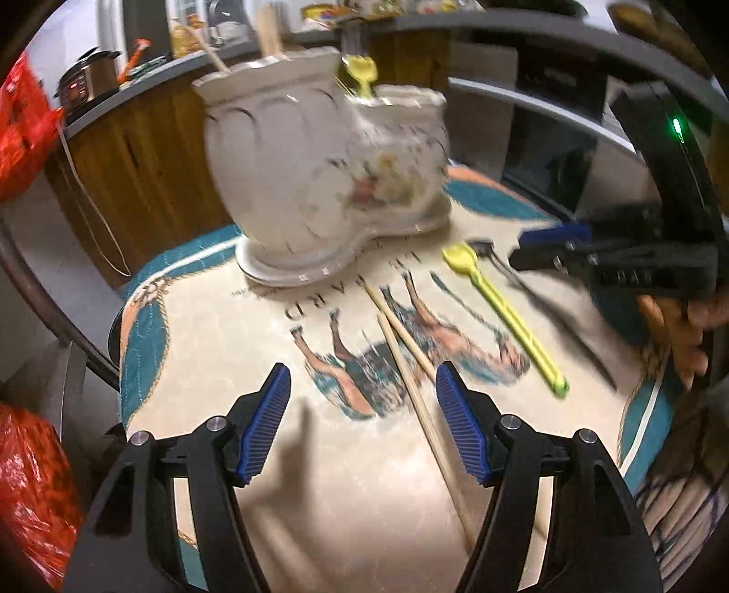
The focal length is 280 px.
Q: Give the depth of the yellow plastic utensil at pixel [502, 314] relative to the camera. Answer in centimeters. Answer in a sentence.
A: The yellow plastic utensil at pixel [502, 314] sits 16.9cm from the camera.
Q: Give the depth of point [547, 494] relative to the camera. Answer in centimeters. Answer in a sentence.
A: Point [547, 494] sits 9.2cm from the camera.
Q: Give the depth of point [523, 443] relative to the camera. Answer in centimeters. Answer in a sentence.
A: Point [523, 443] sits 6.3cm from the camera.
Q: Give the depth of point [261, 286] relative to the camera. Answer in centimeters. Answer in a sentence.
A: Point [261, 286] sits 20.2cm from the camera.
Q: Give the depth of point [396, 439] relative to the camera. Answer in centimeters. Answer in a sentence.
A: Point [396, 439] sits 12.6cm from the camera.
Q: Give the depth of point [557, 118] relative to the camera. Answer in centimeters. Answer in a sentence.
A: Point [557, 118] sits 30.7cm from the camera.
